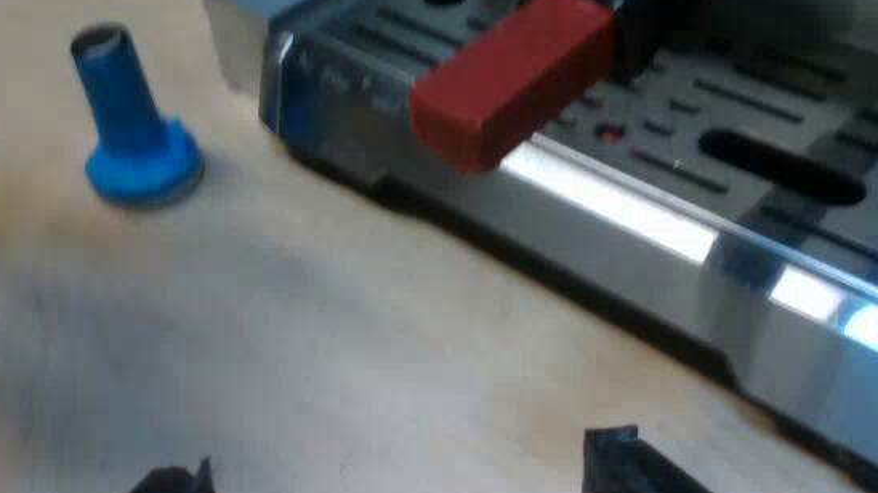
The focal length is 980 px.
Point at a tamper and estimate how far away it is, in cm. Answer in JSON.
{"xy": [128, 119], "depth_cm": 41.1}
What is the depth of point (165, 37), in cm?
53.2
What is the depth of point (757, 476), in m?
0.31
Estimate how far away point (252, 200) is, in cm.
42.9
